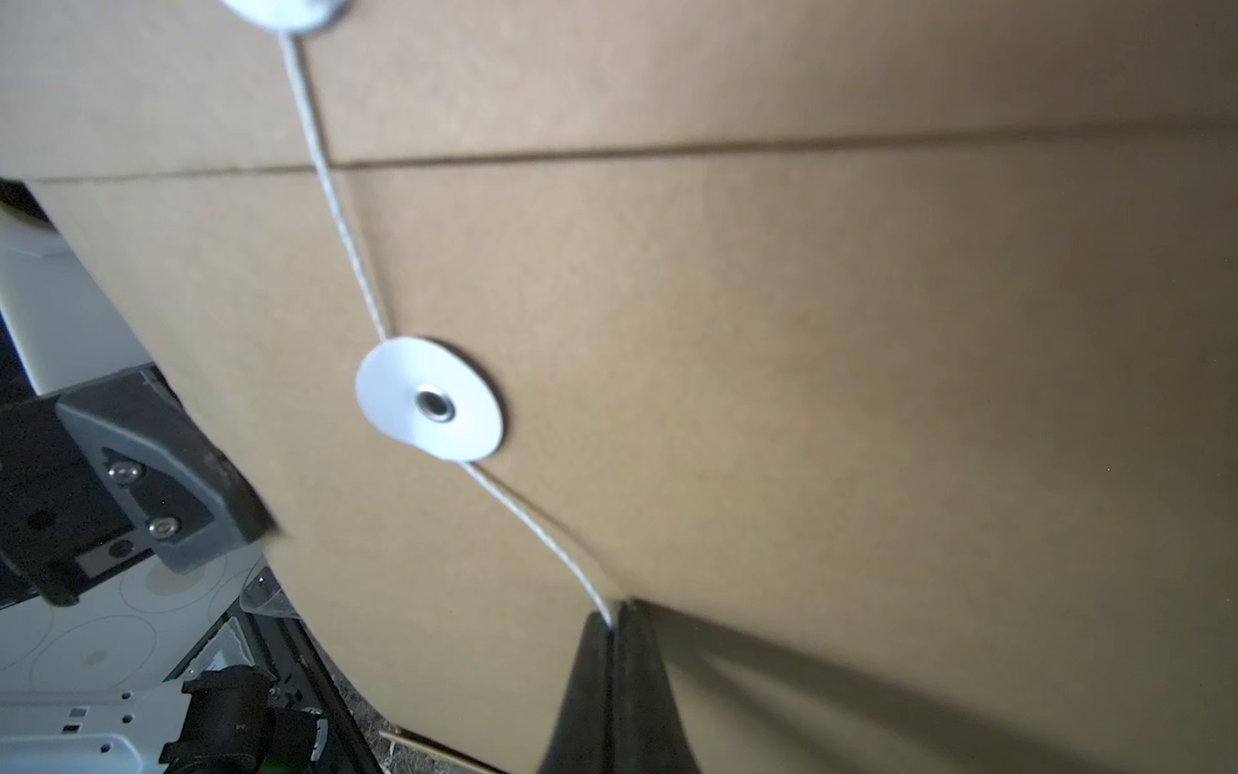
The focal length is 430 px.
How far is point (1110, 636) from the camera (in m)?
0.058
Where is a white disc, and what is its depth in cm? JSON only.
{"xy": [423, 396], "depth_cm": 7.8}
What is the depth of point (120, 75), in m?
0.066
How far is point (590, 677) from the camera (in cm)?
7.2
